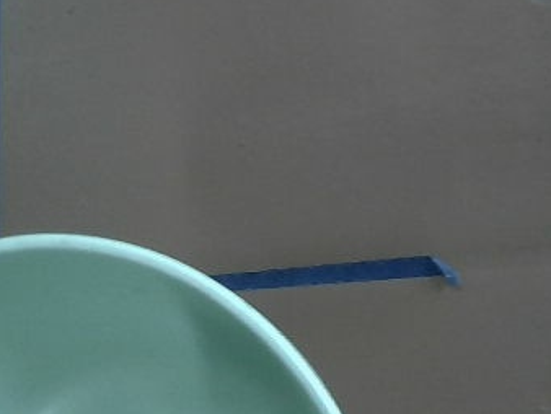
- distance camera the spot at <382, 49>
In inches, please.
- 15.0 inches
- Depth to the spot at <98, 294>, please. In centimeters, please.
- 17.9 centimeters
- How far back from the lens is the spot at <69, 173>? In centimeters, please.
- 49.0 centimeters
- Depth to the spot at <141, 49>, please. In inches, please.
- 18.4 inches
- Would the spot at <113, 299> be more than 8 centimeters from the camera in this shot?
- yes
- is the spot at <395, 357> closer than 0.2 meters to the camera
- no
